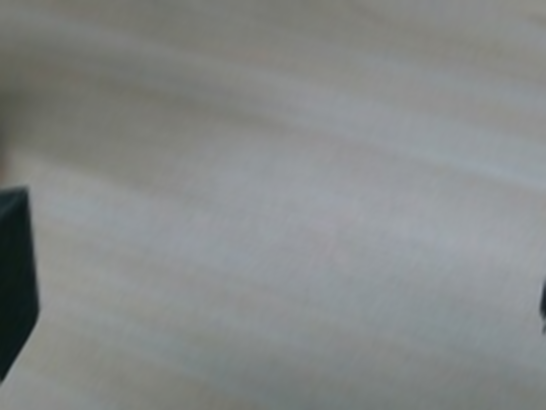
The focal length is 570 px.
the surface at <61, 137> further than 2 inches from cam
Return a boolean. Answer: True
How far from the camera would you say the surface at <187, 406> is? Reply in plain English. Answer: It's about 3.7 inches away.
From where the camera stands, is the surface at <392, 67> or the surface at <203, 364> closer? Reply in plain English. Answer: The surface at <203, 364> is closer.
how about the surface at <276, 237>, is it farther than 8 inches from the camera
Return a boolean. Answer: False
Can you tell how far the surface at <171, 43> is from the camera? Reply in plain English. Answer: Depth: 5.3 inches.
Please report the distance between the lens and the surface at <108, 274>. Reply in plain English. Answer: 4.1 inches from the camera.
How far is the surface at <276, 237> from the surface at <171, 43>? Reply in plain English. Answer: 2.3 inches or so.
